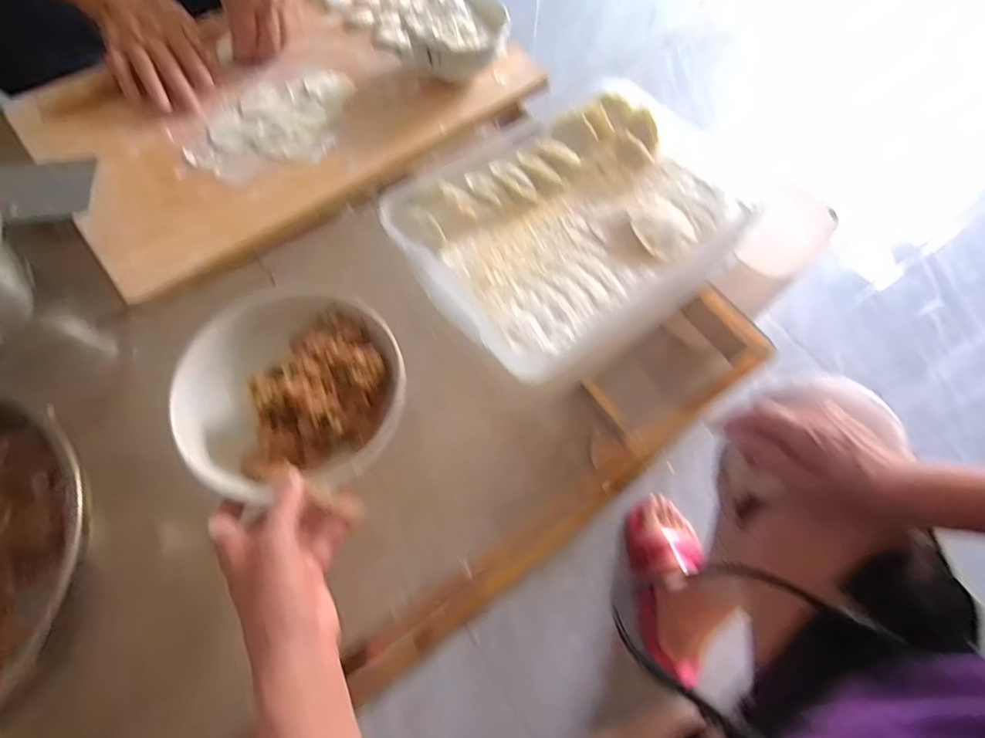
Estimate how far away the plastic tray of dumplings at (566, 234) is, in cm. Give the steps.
Endpoints: (447, 318), (700, 133)
Real span ~ 29.0 cm
Span in the image = sqrt((700 - 447)**2 + (318 - 133)**2) = 313 px
Focal length ~ 520 px
Distance from the camera = focal length * real span / span in the image = 520 * 29.0 / 313 = 48.2 cm
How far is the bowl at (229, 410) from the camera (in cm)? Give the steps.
Endpoints: (168, 394), (406, 394)
Real span ~ 20.0 cm
Span in the image = 406 - 168 = 238 px
Distance from the camera = focal length * real span / span in the image = 520 * 20.0 / 238 = 43.7 cm
